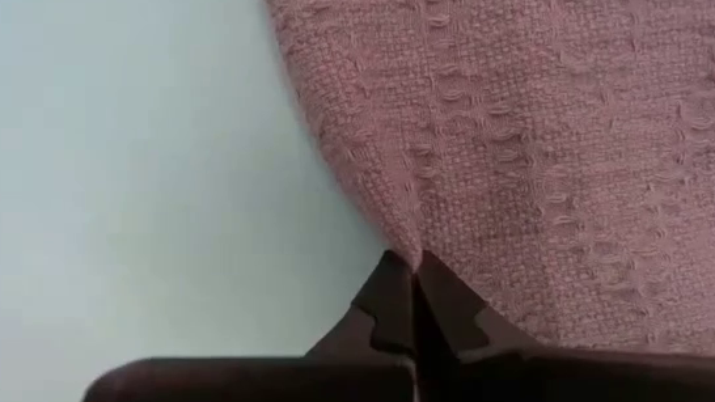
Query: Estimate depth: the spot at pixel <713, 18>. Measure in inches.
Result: 4.8 inches
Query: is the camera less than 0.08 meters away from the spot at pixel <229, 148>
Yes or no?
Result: no
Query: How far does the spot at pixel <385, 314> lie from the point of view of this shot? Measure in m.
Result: 0.071 meters
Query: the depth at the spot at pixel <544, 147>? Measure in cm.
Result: 12.1 centimeters
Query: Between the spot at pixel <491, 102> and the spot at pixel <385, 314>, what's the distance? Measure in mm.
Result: 76 millimeters
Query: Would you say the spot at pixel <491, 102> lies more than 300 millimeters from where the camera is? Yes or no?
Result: no
